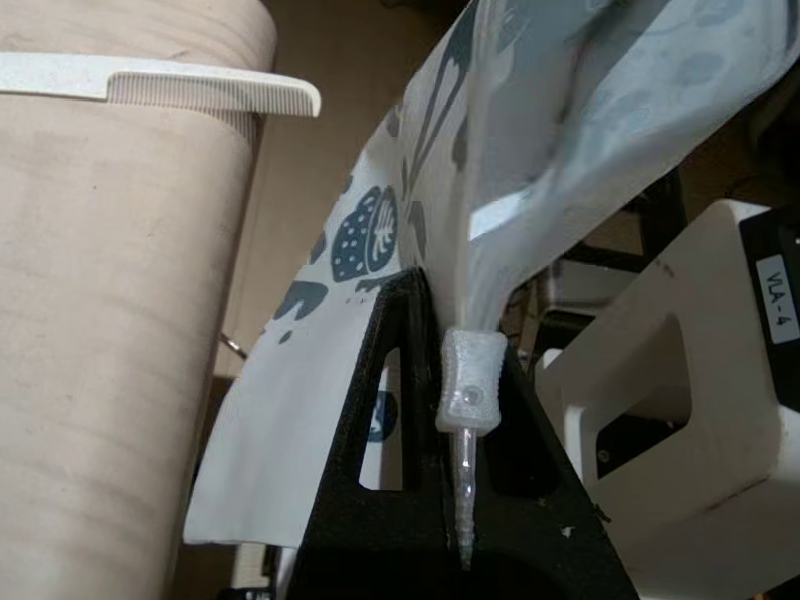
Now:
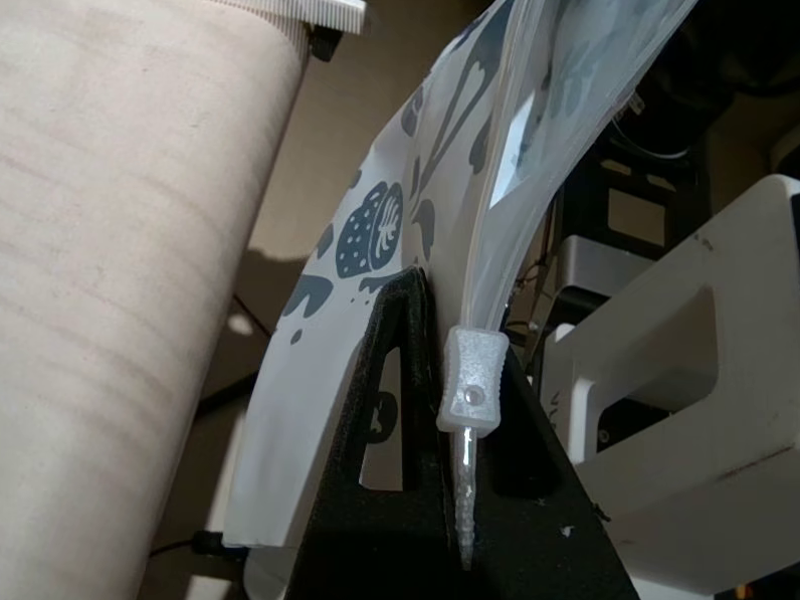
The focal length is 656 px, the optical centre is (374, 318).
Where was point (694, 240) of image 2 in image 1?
[657, 266]
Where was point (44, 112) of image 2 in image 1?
[1, 246]
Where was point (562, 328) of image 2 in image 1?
[549, 353]
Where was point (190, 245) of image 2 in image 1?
[156, 357]
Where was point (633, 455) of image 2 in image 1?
[629, 485]
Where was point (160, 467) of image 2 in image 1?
[149, 584]
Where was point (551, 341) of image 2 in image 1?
[539, 367]
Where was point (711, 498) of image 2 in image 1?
[703, 528]
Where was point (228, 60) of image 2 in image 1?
[175, 163]
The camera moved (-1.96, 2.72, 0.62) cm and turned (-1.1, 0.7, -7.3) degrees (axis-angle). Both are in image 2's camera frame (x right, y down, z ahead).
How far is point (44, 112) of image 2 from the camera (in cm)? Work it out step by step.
In image 1: (1, 246)
Lens distortion: small
Without the rotation = (1, 246) rotated by (1.1, -0.7, 7.3) degrees = (2, 185)
Disparity in y = 185 − 112 = 73 px
Pixels from centre = 185 − 318 = -133 px
Depth = (focal length × move down − pixels from centre × move ahead) ÷ disparity = (656 × 2.72 − (-133) × 0.62) ÷ 73 = (1784.32 − (-82.46)) ÷ 73 = 1866.78 ÷ 73 = 25.6 cm
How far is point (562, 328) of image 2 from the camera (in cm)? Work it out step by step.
In image 1: (549, 353)
Lens distortion: small
Without the rotation = (549, 353) rotated by (1.1, -0.7, 7.3) degrees = (535, 362)
Disparity in y = 362 − 328 = 34 px
Pixels from centre = 362 − 318 = 44 px
Depth = (focal length × move down − pixels from centre × move ahead) ÷ disparity = (656 × 2.72 − 44 × 0.62) ÷ 34 = (1784.32 − 27.28) ÷ 34 = 1757.04 ÷ 34 = 51.7 cm
